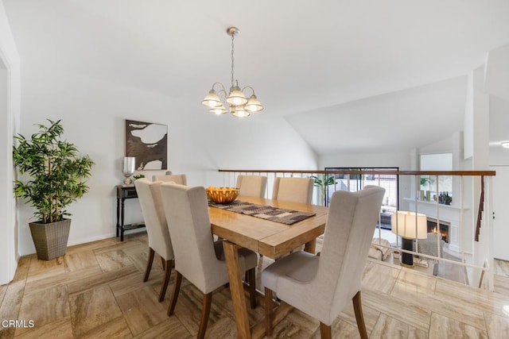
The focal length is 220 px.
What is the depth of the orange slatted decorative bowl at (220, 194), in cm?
202.0
